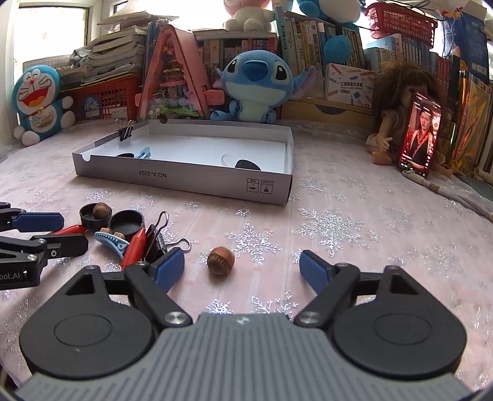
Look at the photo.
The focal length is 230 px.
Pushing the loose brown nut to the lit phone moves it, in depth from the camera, farther
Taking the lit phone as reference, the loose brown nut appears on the left side in the photo.
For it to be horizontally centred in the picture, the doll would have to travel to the left.
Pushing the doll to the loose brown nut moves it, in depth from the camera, closer
